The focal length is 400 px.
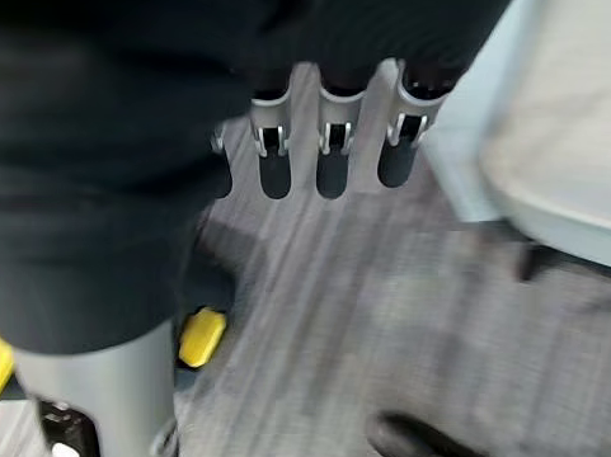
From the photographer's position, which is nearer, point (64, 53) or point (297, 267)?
point (64, 53)

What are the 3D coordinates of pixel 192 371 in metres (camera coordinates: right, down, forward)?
(-0.237, 0.301, 0.800)

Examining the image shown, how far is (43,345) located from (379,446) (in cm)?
67.2

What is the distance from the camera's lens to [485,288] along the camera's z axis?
0.65 m

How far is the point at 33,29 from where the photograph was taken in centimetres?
4.0

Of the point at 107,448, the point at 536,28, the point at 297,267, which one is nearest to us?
the point at 107,448

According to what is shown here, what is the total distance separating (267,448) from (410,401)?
266 mm

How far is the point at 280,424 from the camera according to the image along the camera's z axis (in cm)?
69.0

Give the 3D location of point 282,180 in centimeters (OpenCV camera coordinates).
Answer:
(-1.1, -2.2, 18.7)

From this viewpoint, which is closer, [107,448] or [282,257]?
[107,448]

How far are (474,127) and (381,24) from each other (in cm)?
31.8

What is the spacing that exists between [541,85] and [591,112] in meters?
0.04

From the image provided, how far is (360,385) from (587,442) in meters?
0.30

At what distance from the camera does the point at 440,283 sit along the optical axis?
2.233 feet

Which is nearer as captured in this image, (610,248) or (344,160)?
(344,160)

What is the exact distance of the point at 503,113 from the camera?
0.36m

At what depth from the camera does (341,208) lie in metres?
0.81

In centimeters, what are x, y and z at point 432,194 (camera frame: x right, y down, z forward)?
(21.8, -5.6, 74.4)

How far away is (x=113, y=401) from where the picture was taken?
0.06 metres

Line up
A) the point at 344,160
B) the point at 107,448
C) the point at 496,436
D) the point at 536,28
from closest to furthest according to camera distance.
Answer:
the point at 107,448 < the point at 344,160 < the point at 536,28 < the point at 496,436

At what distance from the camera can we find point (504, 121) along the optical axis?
1.186 feet

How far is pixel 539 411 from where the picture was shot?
22.31 inches

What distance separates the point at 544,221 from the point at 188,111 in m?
0.38
